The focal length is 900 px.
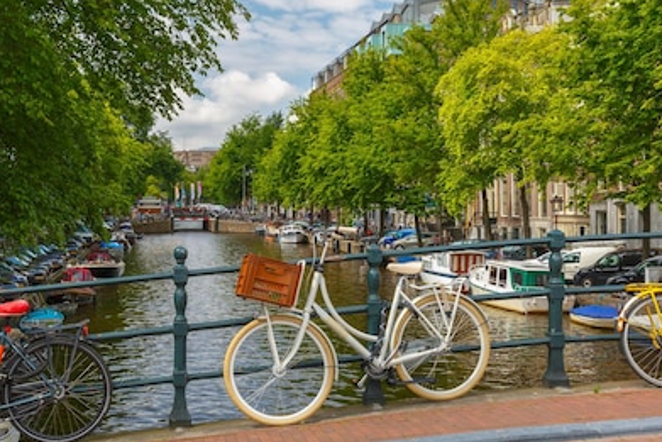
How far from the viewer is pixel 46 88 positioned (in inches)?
601

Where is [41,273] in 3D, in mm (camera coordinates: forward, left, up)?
(41019, 13367, -2430)

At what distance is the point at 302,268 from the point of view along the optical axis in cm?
696

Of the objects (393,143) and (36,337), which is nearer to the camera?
(36,337)

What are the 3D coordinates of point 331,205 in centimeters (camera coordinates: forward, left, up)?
(6162, 2, 105)

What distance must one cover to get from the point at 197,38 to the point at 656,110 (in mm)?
14810

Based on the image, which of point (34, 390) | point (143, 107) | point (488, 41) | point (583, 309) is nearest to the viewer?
point (34, 390)

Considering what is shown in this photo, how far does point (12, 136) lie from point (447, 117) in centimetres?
2577

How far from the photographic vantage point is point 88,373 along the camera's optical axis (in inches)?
270

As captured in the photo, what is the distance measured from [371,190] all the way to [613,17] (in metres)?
26.6

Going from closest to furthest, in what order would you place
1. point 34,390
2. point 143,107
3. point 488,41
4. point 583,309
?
point 34,390 < point 143,107 < point 583,309 < point 488,41

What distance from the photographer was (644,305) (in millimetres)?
7825

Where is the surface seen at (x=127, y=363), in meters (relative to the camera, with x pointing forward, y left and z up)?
(21.86, 4.95, -3.46)

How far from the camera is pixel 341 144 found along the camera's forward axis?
59.6 m

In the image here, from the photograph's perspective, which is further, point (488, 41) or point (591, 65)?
point (488, 41)

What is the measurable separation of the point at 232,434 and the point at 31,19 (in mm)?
11498

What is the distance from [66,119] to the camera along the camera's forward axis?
58.8 ft

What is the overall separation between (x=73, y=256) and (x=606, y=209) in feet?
102

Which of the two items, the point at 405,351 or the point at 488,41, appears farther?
the point at 488,41

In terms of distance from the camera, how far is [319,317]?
711 centimetres

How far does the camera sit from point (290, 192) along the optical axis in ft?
254

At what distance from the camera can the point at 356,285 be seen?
41.4 m

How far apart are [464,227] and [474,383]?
170 ft
